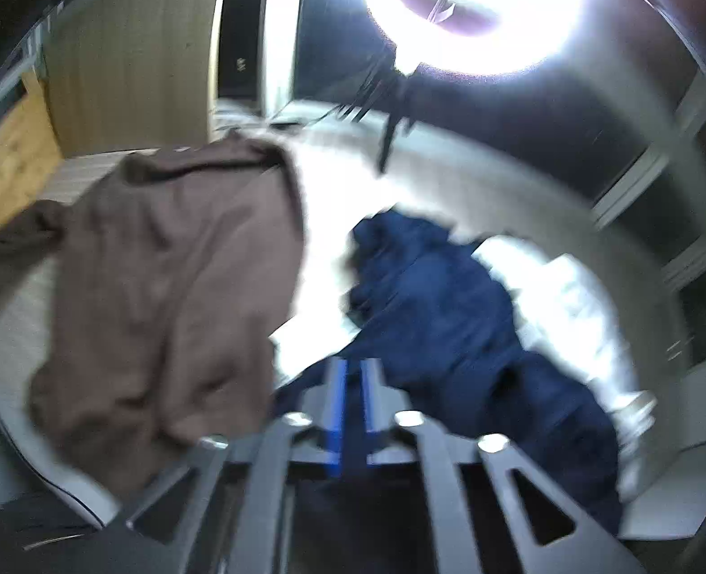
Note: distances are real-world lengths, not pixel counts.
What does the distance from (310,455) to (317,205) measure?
1.321ft

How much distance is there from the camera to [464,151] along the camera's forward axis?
0.58 metres

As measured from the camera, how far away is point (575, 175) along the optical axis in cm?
58.0

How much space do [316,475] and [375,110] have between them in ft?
2.10

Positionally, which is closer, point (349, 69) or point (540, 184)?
point (349, 69)

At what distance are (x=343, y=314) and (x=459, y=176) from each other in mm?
414

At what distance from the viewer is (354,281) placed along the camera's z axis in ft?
1.14

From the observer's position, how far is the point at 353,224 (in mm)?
416

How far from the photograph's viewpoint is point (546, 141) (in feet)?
1.69

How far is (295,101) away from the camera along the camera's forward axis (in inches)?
20.27

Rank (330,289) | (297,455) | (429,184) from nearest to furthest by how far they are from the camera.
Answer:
(297,455), (330,289), (429,184)

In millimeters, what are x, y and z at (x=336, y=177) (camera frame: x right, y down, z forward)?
(-29, -193, 461)

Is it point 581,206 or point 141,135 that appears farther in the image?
point 581,206

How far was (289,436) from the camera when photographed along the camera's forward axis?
0.06 meters

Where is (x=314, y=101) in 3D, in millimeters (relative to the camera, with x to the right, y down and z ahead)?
(-86, -414, 512)

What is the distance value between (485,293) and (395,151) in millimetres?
417

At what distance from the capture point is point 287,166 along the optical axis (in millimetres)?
231

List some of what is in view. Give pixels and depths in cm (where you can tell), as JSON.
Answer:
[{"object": "brown garment", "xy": [172, 272]}, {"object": "bright lamp", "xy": [473, 20]}, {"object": "navy garment", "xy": [442, 308], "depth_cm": 22.1}]
